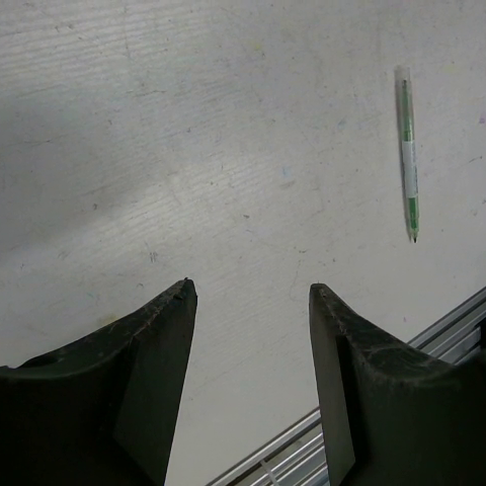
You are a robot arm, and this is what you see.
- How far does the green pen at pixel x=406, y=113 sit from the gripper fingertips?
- about 22.6 centimeters
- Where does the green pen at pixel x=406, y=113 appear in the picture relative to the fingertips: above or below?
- above
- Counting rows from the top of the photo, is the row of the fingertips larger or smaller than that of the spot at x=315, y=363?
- smaller
